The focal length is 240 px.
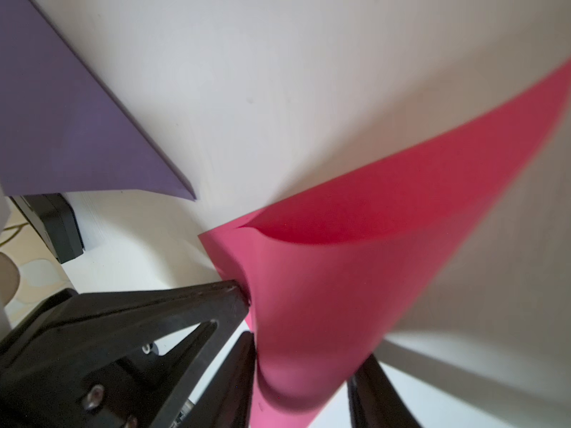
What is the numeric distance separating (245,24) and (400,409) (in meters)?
0.101

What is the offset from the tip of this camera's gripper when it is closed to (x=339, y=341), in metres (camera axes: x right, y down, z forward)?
(0.014, -0.009, -0.015)

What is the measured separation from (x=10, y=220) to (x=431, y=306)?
0.774 m

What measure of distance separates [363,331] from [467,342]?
29mm

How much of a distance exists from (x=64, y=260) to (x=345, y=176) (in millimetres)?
383

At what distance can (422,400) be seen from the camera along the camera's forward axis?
86 mm

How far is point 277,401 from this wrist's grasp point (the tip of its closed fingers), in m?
0.022

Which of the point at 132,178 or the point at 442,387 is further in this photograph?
the point at 132,178

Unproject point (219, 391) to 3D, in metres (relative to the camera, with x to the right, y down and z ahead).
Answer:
(-0.019, 0.048, 0.070)

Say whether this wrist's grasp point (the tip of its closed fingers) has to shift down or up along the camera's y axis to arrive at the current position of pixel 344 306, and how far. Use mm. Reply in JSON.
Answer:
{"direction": "up", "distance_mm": 22}

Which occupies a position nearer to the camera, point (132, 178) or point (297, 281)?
point (297, 281)

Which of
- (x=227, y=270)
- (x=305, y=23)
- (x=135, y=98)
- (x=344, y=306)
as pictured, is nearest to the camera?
(x=305, y=23)

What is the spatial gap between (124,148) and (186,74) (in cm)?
5.1

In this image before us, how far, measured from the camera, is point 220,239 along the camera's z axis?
0.114m

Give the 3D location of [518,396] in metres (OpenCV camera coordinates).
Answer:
(0.066, 0.048, 0.066)

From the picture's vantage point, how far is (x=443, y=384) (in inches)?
3.10

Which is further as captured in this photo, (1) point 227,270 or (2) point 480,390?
(1) point 227,270

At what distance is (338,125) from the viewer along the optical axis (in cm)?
5.9

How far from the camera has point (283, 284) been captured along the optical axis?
0.283ft

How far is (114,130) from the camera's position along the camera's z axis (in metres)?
0.108

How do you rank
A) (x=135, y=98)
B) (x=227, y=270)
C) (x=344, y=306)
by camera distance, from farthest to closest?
(x=227, y=270)
(x=135, y=98)
(x=344, y=306)

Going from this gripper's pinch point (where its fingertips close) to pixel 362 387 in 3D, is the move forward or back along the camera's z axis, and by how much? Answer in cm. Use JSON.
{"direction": "back", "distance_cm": 2.2}

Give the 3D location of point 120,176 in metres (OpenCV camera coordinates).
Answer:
(-0.072, -0.015, 0.108)

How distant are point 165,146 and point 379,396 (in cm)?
11.2

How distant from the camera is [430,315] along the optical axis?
71 mm

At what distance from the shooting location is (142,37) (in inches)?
3.25

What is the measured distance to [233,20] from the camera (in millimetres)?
62
